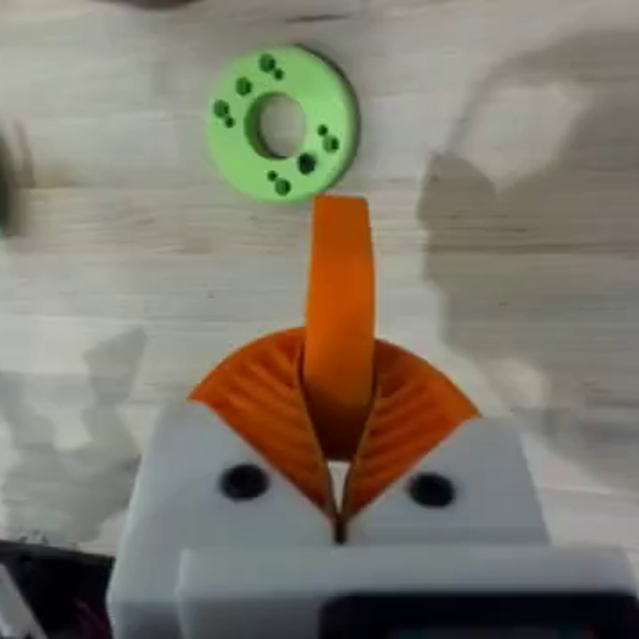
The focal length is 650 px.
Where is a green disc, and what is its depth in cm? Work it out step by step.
Location: (288, 71)
Opposite edges: (283, 47), (283, 201)
Size in pixels = 201 − 47 = 154 px
Physical size ≈ 8.5 cm
Distance = focal length × physical size / size in pixels = 650 × 8.5 / 154 = 35.9 cm
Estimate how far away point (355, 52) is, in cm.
36.9
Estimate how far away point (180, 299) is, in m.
0.44
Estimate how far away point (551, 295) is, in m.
0.37
